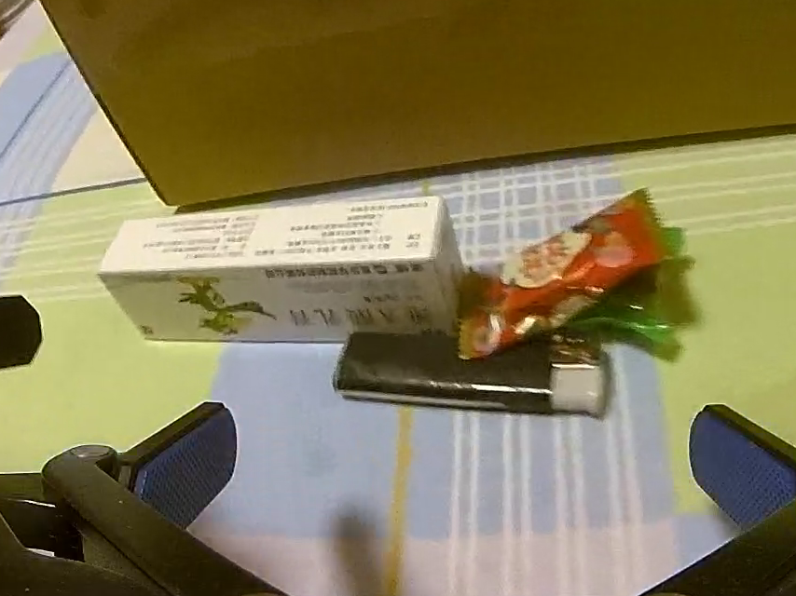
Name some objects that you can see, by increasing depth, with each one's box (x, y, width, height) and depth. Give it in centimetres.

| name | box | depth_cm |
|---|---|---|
| black lighter | [333, 332, 274, 84] | 19.6 |
| red candy | [459, 190, 212, 169] | 20.1 |
| white box | [100, 196, 363, 146] | 20.8 |

